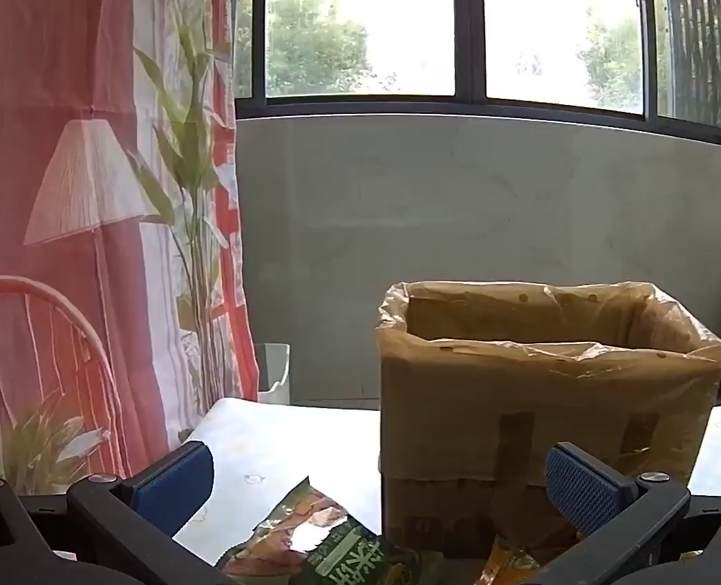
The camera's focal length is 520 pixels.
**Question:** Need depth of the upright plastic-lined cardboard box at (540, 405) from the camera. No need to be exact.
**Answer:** 38 cm

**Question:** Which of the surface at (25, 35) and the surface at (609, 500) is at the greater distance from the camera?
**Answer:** the surface at (25, 35)

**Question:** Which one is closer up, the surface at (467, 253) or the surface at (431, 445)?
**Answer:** the surface at (431, 445)

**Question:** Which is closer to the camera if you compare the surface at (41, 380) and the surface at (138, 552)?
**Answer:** the surface at (138, 552)

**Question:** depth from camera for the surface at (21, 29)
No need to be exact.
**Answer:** 34 cm

